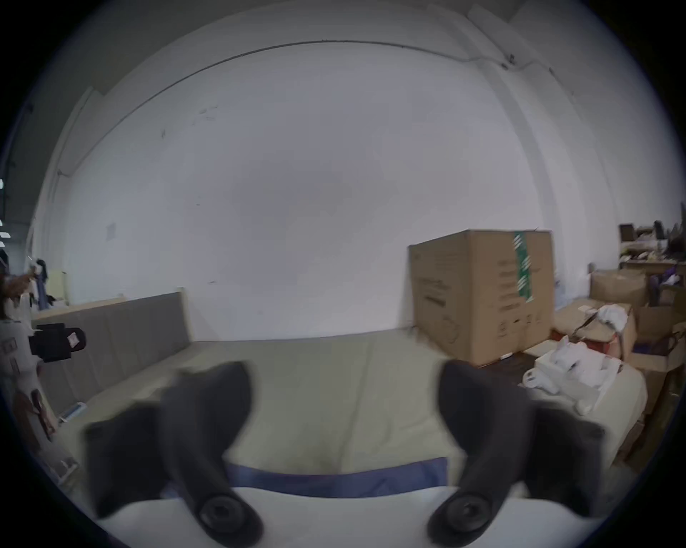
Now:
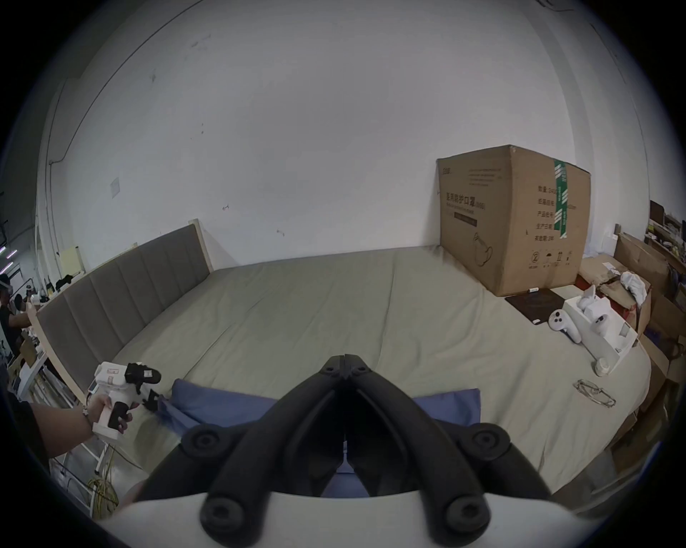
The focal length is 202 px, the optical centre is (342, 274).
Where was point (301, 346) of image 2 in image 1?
[277, 423]
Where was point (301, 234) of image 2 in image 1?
[281, 317]
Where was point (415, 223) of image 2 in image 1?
[389, 307]
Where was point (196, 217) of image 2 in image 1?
[182, 286]
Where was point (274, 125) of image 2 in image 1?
[263, 210]
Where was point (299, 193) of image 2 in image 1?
[282, 278]
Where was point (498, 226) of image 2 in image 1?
[463, 306]
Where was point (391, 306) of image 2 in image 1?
[364, 388]
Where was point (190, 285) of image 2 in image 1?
[171, 351]
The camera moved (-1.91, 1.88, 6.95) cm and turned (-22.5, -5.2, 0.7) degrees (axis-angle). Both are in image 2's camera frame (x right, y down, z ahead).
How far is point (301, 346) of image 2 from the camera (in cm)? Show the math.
Match in image 1: (277, 423)
Lens distortion: too large to triangulate
Depth ≈ 49.5 cm
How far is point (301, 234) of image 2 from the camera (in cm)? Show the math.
Match in image 1: (281, 317)
Lens distortion: small
Corrected for the turn = (281, 317) rotated by (22.5, 5.2, -0.7) degrees = (301, 237)
Disparity in y = 237 - 234 = 3 px, too small to triangulate
Depth ≈ 113.4 cm
